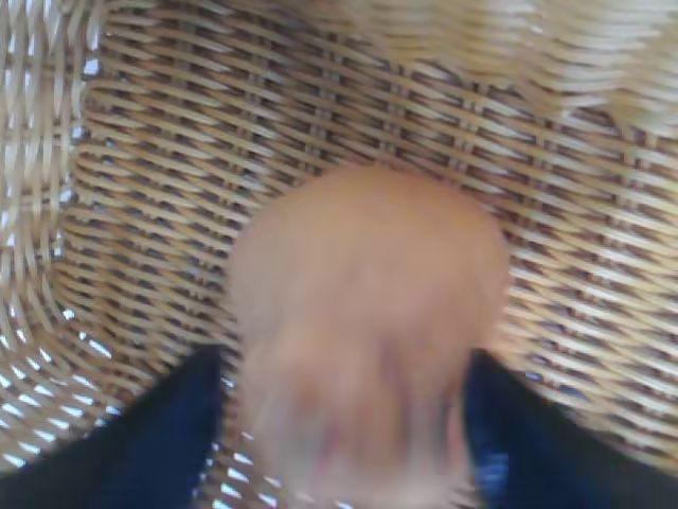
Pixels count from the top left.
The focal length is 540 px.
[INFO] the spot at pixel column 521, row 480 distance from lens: 9.1 centimeters
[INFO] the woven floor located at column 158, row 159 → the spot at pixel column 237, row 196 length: 2.9 centimeters
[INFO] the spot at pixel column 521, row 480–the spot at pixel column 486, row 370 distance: 2.3 centimeters
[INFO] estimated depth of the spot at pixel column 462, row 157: 15.8 centimeters
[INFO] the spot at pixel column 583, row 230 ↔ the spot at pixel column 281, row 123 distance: 9.2 centimeters
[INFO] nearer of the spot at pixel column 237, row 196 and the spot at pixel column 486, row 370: The spot at pixel column 486, row 370
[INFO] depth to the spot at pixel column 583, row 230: 15.5 centimeters
